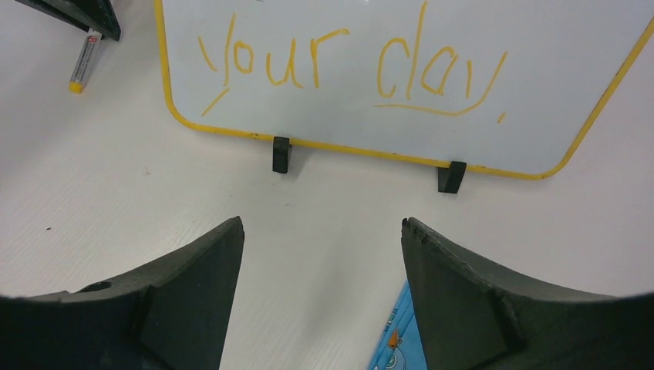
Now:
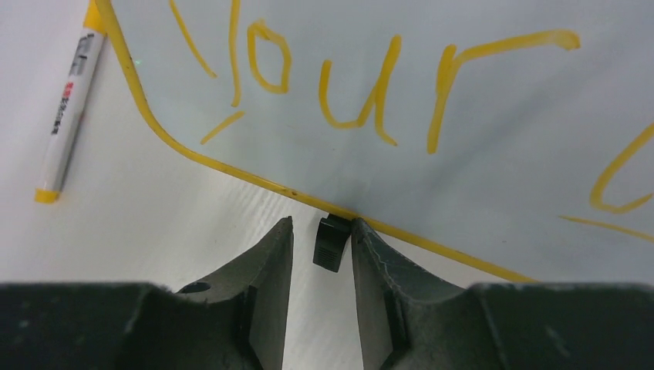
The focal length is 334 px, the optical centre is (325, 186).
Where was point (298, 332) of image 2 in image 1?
[229, 167]
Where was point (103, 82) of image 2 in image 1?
[128, 37]
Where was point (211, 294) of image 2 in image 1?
on the gripper
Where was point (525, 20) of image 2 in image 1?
out of view
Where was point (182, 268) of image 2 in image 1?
[162, 132]
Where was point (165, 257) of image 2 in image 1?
[153, 125]
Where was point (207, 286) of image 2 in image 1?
on the gripper
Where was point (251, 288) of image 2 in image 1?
on the gripper
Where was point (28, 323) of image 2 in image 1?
on the gripper
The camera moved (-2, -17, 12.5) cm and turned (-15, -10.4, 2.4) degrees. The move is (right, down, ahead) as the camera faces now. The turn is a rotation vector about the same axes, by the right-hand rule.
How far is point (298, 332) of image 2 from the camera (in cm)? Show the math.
Match in image 1: (229, 167)
Lens distortion: small
With the camera's turn undone = (229, 167) rotated by (15, 10.4, -2.4) degrees = (287, 81)
Disparity in y = 81 - 332 = -251 px
Pixels from centre = 81 - 186 = -105 px
Depth = (focal length · move down - pixels from centre · move ahead) / disparity = (334 · (-17) - (-105) · 12.5) / (-251) = (-5678 - (-1312.5)) / (-251) = -4365.5 / (-251) = 17.4 cm
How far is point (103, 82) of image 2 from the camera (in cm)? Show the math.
Match in image 1: (128, 37)
Lens distortion: small
With the camera's turn undone = (128, 37) rotated by (15, 10.4, -2.4) degrees = (171, -55)
Disparity in y = -55 - 82 = -137 px
Pixels from centre = -55 - 186 = -241 px
Depth = (focal length · move down - pixels from centre · move ahead) / disparity = (334 · (-17) - (-241) · 12.5) / (-137) = (-5678 - (-3012.5)) / (-137) = -2665.5 / (-137) = 19.5 cm
